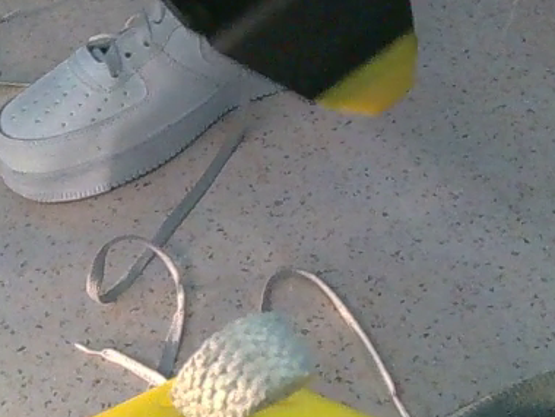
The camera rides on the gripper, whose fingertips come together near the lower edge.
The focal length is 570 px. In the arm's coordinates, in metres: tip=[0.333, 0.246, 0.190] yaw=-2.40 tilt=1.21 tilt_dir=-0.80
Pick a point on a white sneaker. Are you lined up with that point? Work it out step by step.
White sneaker: pixel (136, 94)
Spot straight below the gripper: (229, 400)
Error right in the image ~ -0.061 m
Error up in the image ~ 0.235 m
Image right, in the arm's axes = (cos(yaw), sin(yaw)) = (cos(-2.40), sin(-2.40)) = (-0.737, -0.675)
Image up, in the arm's axes = (-sin(yaw), cos(yaw)) = (0.675, -0.737)
Move = error right * image right + error up * image up = -0.061 * (-0.737, -0.675) + 0.235 * (0.675, -0.737) = (0.204, -0.132) m
Target = tip + move = (0.333, 0.246) + (0.204, -0.132) = (0.537, 0.114) m
Length of the move = sqrt(0.204**2 + (-0.132)**2) = 0.243 m
Lined up (within 0.02 m)? 0.243 >= 0.02, so no
